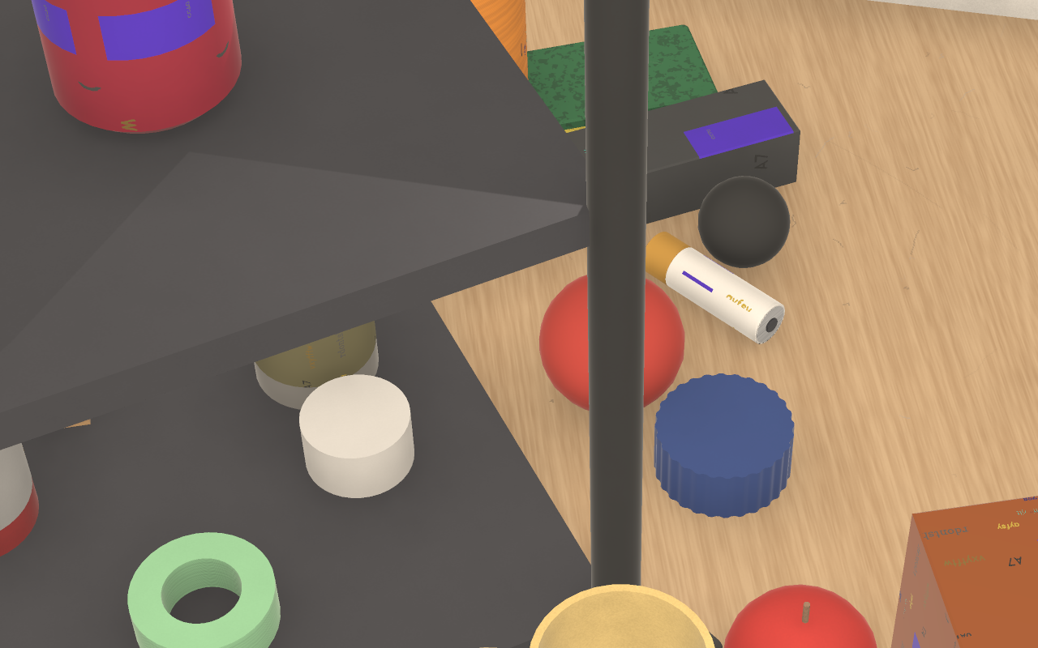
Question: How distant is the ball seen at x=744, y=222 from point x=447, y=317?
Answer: 14.3 centimetres

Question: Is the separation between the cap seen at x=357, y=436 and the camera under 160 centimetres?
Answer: yes

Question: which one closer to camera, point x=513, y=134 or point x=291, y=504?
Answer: point x=513, y=134

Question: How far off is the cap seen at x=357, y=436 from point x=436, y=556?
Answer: 6.0 centimetres

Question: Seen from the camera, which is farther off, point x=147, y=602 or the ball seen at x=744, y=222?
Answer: the ball seen at x=744, y=222

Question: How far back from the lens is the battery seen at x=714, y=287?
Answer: 99.3 centimetres

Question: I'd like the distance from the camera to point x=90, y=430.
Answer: 95.0 centimetres

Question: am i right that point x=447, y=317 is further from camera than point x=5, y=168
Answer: yes

